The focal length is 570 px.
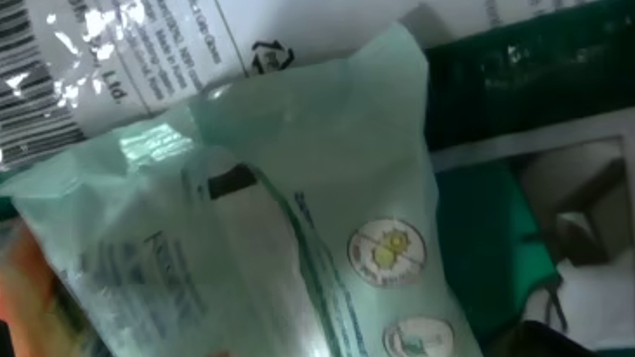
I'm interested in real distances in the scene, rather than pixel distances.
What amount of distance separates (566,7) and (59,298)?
0.11 meters

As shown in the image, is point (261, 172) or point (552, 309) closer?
point (261, 172)

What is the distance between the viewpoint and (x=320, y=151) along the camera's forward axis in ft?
0.32

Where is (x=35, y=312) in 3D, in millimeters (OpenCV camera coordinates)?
(-57, 27, 109)

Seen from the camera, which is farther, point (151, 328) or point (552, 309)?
point (552, 309)

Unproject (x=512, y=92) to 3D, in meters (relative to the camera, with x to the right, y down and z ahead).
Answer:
(0.036, -0.016, 0.109)

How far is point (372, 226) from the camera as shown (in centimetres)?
9.7

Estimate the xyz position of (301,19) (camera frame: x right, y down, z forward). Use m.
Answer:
(-0.003, -0.030, 0.105)

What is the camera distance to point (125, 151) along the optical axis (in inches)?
4.19

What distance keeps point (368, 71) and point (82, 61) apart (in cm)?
5.7

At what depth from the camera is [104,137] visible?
0.354ft

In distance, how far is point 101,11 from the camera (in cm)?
10.6

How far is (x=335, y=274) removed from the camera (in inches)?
3.92

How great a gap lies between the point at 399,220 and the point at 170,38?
2.19 inches

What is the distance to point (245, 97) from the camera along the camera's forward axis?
10.6 cm

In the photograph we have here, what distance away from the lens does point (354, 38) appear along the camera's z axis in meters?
0.11

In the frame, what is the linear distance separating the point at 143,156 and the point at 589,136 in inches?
3.33

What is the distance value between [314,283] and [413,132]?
3.1 centimetres

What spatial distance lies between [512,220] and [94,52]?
91mm

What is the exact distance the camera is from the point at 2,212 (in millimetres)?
120
